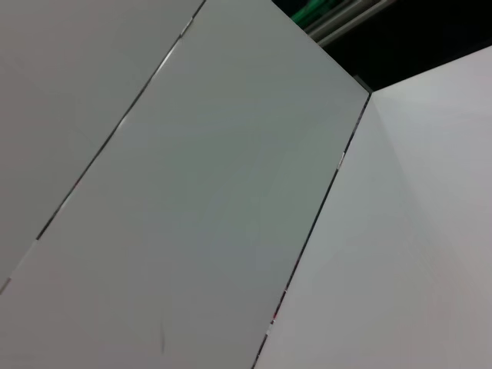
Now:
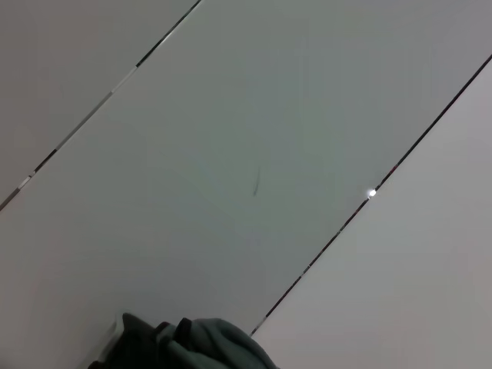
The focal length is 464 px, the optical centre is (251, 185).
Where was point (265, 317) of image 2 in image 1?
out of view
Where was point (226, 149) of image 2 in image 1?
[125, 315]
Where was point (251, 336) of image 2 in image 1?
out of view
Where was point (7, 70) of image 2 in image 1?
out of view
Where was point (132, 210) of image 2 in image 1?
out of view
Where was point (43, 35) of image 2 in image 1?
out of view
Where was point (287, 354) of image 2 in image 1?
out of view
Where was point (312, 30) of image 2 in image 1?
[180, 189]
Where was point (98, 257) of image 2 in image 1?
out of view
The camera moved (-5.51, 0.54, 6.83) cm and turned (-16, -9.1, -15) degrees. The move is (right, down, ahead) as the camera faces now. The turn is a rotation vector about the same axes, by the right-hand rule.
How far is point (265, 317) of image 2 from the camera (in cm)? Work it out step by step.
Same point in image 1: out of view, so can't triangulate
Depth by eye ≈ 73.9 cm
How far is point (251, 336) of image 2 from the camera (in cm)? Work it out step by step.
Same point in image 1: out of view, so can't triangulate
Depth by eye ≈ 74.1 cm
